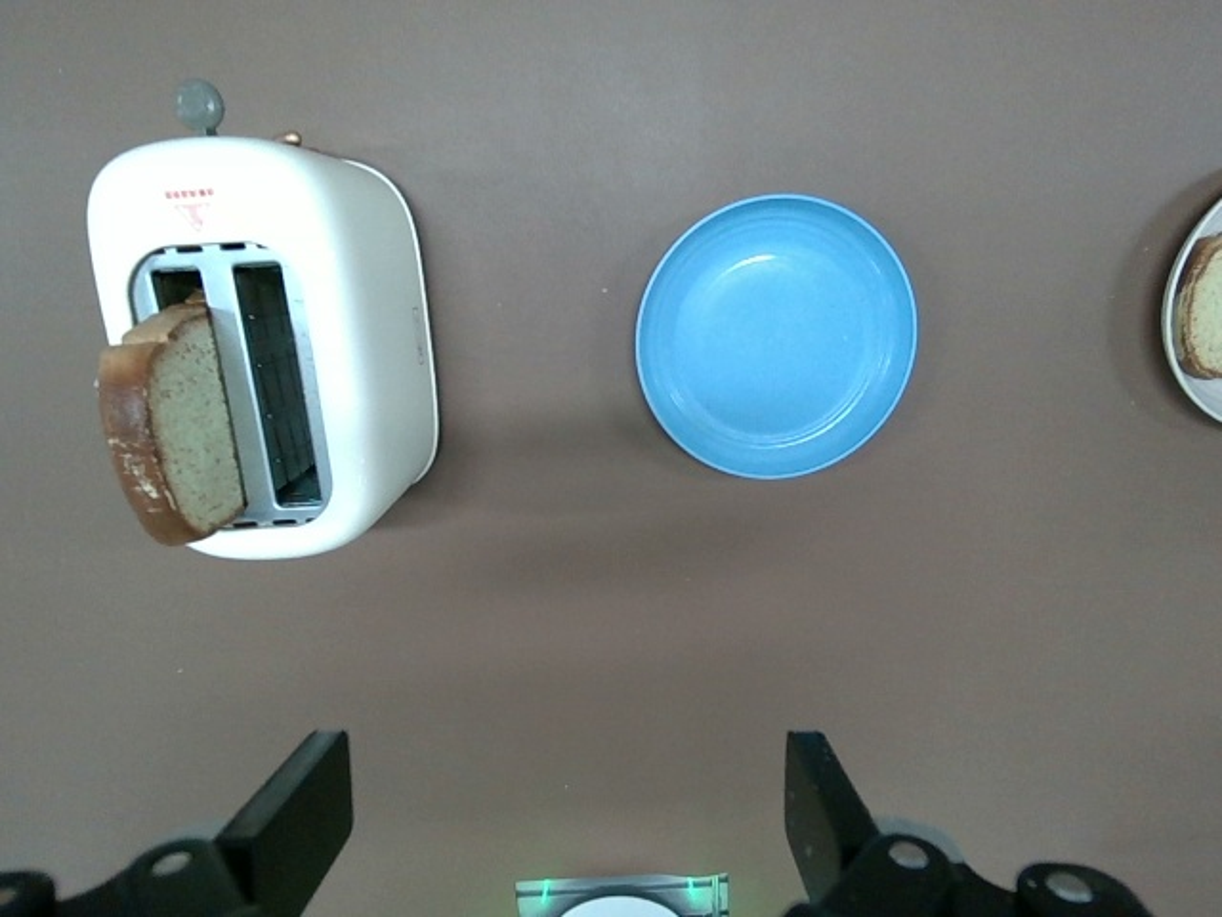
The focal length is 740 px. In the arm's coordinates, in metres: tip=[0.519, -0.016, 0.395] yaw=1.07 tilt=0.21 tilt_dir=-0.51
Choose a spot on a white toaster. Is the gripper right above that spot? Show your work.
White toaster: pixel (365, 344)
Going straight down, the gripper lands at: (604, 389)
Error right in the image ≈ -0.124 m
Error up in the image ≈ 0.054 m
Image right, in the arm's axes = (cos(yaw), sin(yaw)) = (cos(1.07), sin(1.07)) = (0.480, 0.877)
Image up, in the arm's axes = (-sin(yaw), cos(yaw)) = (-0.877, 0.480)
Move = error right × image right + error up × image up = -0.124 × (0.480, 0.877) + 0.054 × (-0.877, 0.480) = (-0.107, -0.083) m
Goal = tip + move = (0.519, -0.016) + (-0.107, -0.083) = (0.412, -0.099) m
Distance to move = √((-0.107)² + (-0.083)²) = 0.135 m
Lined up (within 0.02 m)? 0.135 ≥ 0.02, so no
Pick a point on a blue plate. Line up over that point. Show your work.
Blue plate: pixel (778, 335)
Going straight down, the gripper lands at: (604, 389)
Error right in the image ≈ 0.127 m
Error up in the image ≈ 0.037 m
Image right, in the arm's axes = (cos(yaw), sin(yaw)) = (cos(1.07), sin(1.07)) = (0.480, 0.877)
Image up, in the arm's axes = (-sin(yaw), cos(yaw)) = (-0.877, 0.480)
Move = error right × image right + error up × image up = 0.127 × (0.480, 0.877) + 0.037 × (-0.877, 0.480) = (0.029, 0.129) m
Goal = tip + move = (0.519, -0.016) + (0.029, 0.129) = (0.548, 0.113) m
Distance to move = √(0.029² + 0.129²) = 0.132 m
Lined up to begin with (within 0.02 m)? 0.132 ≥ 0.02, so no
